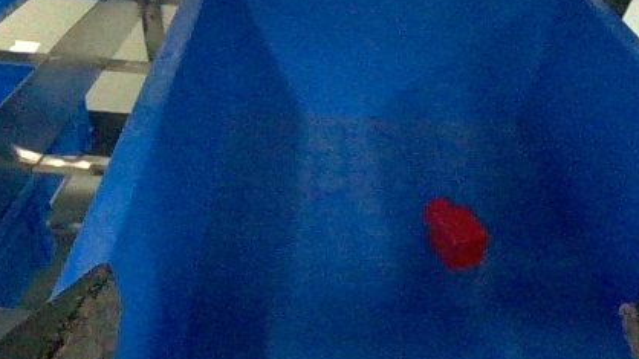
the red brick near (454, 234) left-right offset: right by 9.3 cm
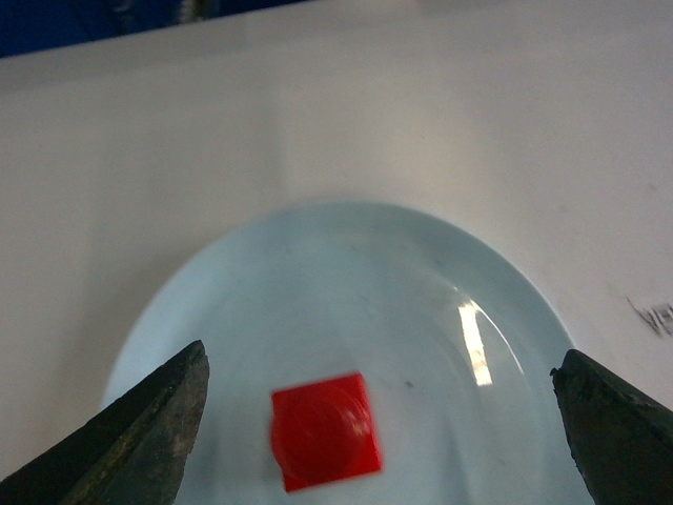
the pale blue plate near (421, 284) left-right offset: right by 2.4 cm
